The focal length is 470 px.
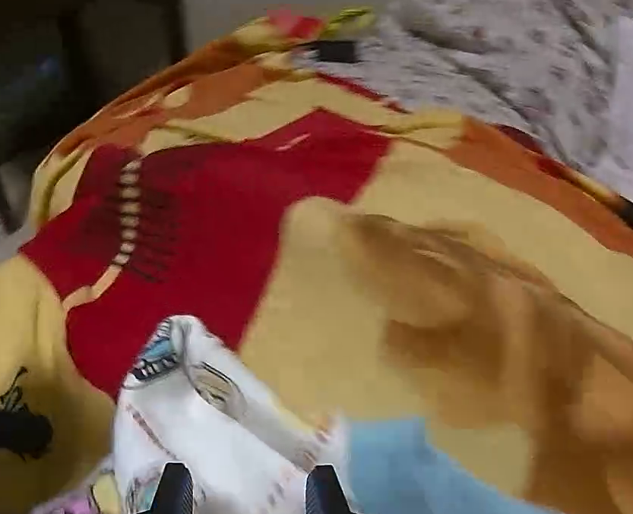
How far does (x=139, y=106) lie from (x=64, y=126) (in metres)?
1.826

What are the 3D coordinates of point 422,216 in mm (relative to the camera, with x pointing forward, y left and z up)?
(293, -68, 28)

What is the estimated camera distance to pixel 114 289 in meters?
0.263

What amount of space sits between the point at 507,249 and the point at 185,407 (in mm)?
212

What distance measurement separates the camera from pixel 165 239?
10.60 inches

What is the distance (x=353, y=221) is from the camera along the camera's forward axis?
0.693ft

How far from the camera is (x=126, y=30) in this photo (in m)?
1.597

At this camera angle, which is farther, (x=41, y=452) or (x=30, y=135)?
(x=30, y=135)

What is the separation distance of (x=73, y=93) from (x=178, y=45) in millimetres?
776

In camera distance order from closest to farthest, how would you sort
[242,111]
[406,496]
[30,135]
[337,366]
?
[406,496]
[337,366]
[242,111]
[30,135]

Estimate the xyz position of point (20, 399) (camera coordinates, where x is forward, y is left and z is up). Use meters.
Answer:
(0.195, 0.150, -0.068)

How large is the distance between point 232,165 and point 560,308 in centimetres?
18.6

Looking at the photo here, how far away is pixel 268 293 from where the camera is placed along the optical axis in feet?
0.710

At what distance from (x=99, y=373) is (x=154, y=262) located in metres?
0.082

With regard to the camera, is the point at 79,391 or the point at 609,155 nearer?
the point at 79,391

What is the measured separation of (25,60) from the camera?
5.627ft

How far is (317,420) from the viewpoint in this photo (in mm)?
189

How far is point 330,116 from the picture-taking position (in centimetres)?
48.8

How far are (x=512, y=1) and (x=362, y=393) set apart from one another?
0.725 metres

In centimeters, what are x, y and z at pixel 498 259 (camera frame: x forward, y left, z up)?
(25.8, -10.6, 0.3)

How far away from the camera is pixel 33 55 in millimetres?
1745

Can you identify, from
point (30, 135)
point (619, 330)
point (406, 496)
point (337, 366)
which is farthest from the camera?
point (30, 135)

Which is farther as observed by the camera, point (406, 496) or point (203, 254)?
point (203, 254)
